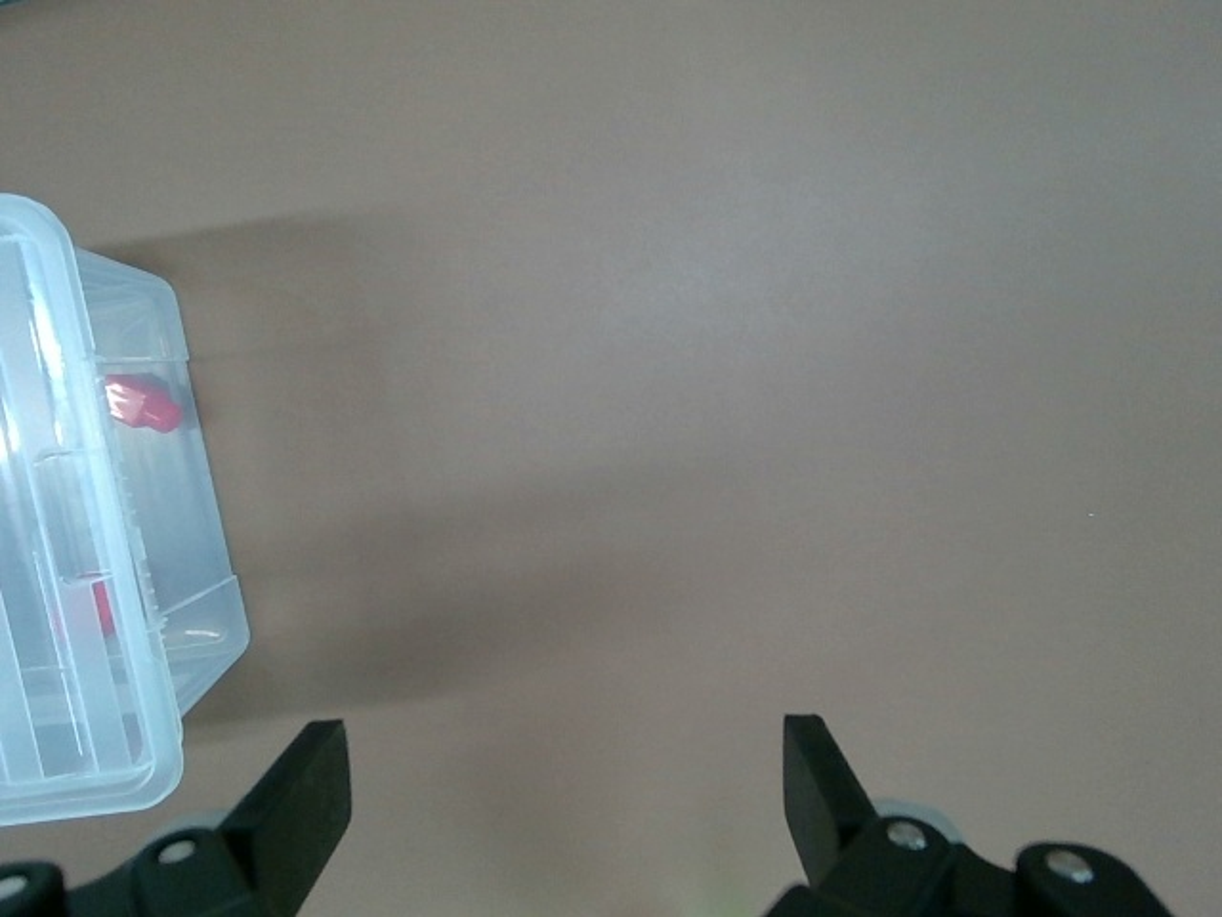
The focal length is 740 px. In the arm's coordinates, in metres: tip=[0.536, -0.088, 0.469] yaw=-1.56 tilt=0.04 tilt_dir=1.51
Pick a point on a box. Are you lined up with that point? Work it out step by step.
Box: pixel (121, 600)
Going straight down, the gripper lands at: (618, 469)
Offset right in the picture ≈ -0.295 m
Offset up in the picture ≈ -0.052 m
Picture right, in the arm's axes = (cos(yaw), sin(yaw)) = (cos(-1.56), sin(-1.56)) = (0.011, -1.000)
Picture up, in the arm's axes = (-sin(yaw), cos(yaw)) = (1.000, 0.011)
Move = offset right × picture right + offset up × picture up = -0.295 × (0.011, -1.000) + (-0.052) × (1.000, 0.011) = (-0.055, 0.294) m
Target = tip + move = (0.536, -0.088) + (-0.055, 0.294) = (0.481, 0.206) m
Length of the move = √((-0.055)² + 0.294²) = 0.299 m
Lined up (within 0.02 m)? 0.299 ≥ 0.02, so no
